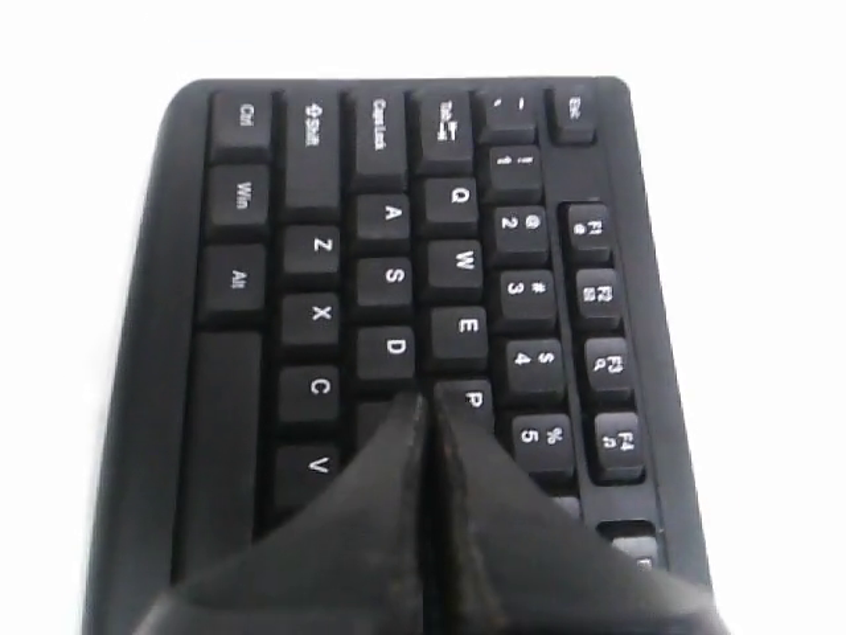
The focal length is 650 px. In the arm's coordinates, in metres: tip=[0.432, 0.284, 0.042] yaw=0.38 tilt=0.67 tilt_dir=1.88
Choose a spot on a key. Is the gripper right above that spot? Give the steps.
Key: pixel (312, 111)
Where the gripper would land: (409, 481)
Gap right in the image: about -0.031 m
Gap up in the image: about 0.101 m
Image right, in the arm's axes = (cos(yaw), sin(yaw)) = (cos(0.38), sin(0.38)) = (0.929, 0.371)
Image up, in the arm's axes = (-sin(yaw), cos(yaw)) = (-0.371, 0.929)
Move = gap right * image right + gap up * image up = -0.031 * (0.929, 0.371) + 0.101 * (-0.371, 0.929) = (-0.066, 0.082) m
Target = tip + move = (0.432, 0.284) + (-0.066, 0.082) = (0.366, 0.366) m
Length of the move = sqrt((-0.066)^2 + 0.082^2) = 0.105 m
Lined up (within 0.02 m)? 0.105 >= 0.02, so no
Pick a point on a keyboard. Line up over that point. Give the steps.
Keyboard: pixel (353, 244)
Where the gripper would land: (409, 481)
Gap right in the image: about -0.018 m
Gap up in the image: about 0.060 m
Image right, in the arm's axes = (cos(yaw), sin(yaw)) = (cos(0.38), sin(0.38)) = (0.929, 0.371)
Image up, in the arm's axes = (-sin(yaw), cos(yaw)) = (-0.371, 0.929)
Move = gap right * image right + gap up * image up = -0.018 * (0.929, 0.371) + 0.060 * (-0.371, 0.929) = (-0.039, 0.049) m
Target = tip + move = (0.432, 0.284) + (-0.039, 0.049) = (0.393, 0.333) m
Length of the move = sqrt((-0.039)^2 + 0.049^2) = 0.063 m
Lined up before the move (within 0.02 m)? 0.063 >= 0.02, so no
